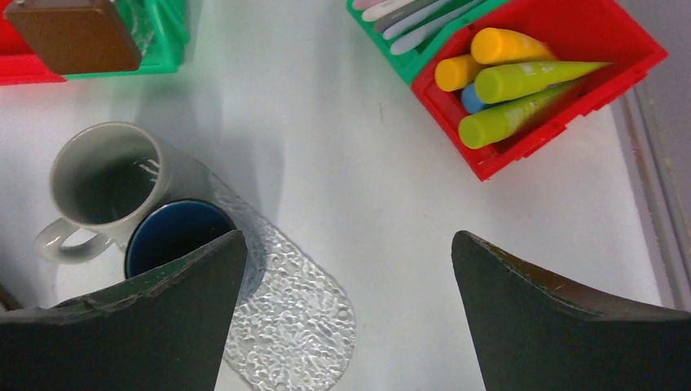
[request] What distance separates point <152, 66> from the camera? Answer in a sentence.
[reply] That's 36.0 cm.
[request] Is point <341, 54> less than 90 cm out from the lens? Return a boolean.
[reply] true
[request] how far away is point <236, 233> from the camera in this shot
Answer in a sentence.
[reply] Its depth is about 14.2 cm.
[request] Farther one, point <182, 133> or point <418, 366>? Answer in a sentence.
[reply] That's point <182, 133>.
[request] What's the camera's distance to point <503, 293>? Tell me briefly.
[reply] Roughly 10.0 cm from the viewpoint.
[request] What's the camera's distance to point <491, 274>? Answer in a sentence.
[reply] It's roughly 10.9 cm from the lens.
